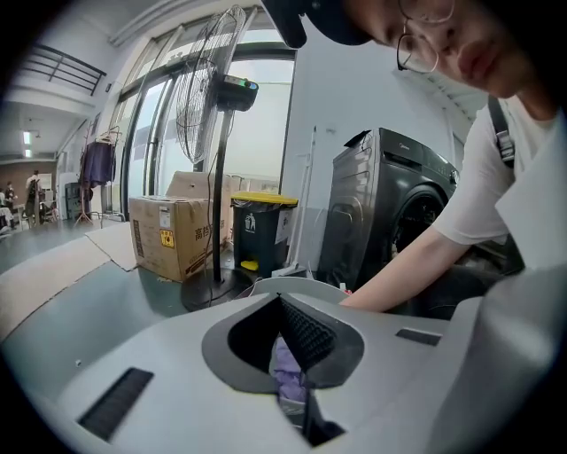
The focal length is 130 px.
- Check: the dark grey front-loading washing machine seen at column 390, row 223 nearer than 30 inches to camera?
- Yes.
- How far is it from the surface at column 213, row 155 over to the surface at column 391, row 183, in inches?
- It's about 65.2 inches.
- How far into the scene is the surface at column 391, row 183, counting from the camera, in inches?
- Depth: 14.4 inches.
